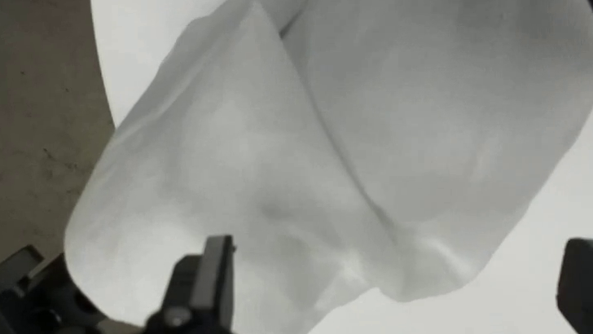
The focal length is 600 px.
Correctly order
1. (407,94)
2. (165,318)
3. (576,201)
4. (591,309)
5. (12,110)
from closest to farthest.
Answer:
1. (165,318)
2. (591,309)
3. (407,94)
4. (576,201)
5. (12,110)

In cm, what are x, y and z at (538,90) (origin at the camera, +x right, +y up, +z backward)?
(6.4, 2.0, -16.2)

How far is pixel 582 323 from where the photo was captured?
15.2cm

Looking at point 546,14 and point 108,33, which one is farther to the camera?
point 108,33

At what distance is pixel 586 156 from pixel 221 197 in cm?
32.9

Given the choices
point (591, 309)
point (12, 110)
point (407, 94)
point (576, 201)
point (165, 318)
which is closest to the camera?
point (165, 318)

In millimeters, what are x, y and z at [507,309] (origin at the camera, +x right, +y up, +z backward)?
(165, -112, -469)

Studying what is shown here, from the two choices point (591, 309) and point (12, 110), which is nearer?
point (591, 309)

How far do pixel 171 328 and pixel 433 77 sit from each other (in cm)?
10.0

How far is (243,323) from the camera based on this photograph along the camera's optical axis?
0.198m

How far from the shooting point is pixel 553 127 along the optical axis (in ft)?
0.543

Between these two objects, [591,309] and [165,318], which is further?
[591,309]

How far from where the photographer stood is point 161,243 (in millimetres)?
194

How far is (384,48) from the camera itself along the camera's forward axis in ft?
0.561

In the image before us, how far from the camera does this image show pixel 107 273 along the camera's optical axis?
19.8 cm

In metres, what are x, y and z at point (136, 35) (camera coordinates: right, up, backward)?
(-0.119, 0.098, -0.445)

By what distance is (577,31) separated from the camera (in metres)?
0.154

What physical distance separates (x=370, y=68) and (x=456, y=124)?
0.029 meters

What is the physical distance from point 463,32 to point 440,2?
0.010 m

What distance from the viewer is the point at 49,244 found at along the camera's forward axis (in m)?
1.415

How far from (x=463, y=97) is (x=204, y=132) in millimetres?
77

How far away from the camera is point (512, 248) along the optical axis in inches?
17.82
